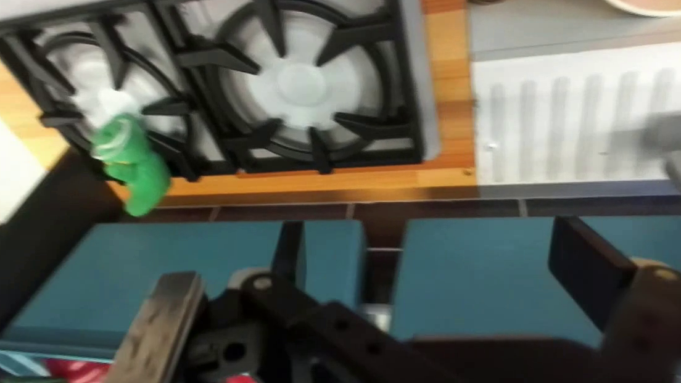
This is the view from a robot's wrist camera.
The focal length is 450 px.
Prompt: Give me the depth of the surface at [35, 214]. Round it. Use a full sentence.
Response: Along the camera's viewing axis, the surface at [35, 214] is 36 cm out.

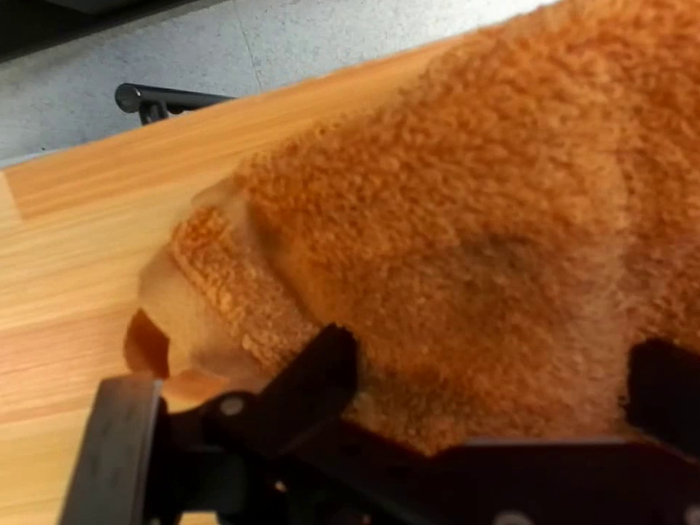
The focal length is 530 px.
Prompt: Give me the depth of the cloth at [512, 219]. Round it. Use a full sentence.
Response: Along the camera's viewing axis, the cloth at [512, 219] is 12 cm out.

